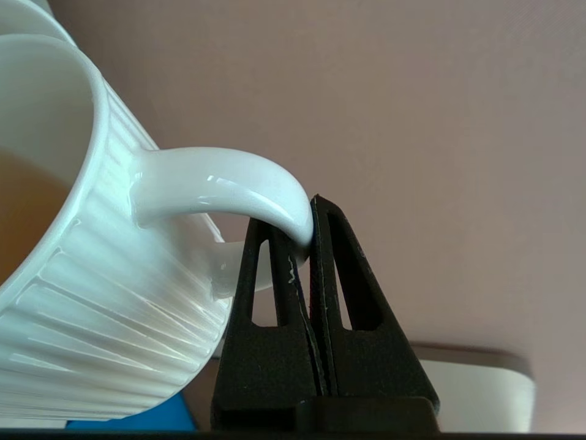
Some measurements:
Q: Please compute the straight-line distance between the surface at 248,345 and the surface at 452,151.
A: approximately 29 centimetres
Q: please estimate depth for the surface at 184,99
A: approximately 35 centimetres
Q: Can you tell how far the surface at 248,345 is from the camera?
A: approximately 8 centimetres
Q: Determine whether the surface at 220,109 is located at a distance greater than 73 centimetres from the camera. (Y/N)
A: N
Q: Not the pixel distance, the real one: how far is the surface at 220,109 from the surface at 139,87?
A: approximately 8 centimetres
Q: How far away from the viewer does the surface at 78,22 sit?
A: approximately 32 centimetres
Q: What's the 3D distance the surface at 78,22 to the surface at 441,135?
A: approximately 31 centimetres
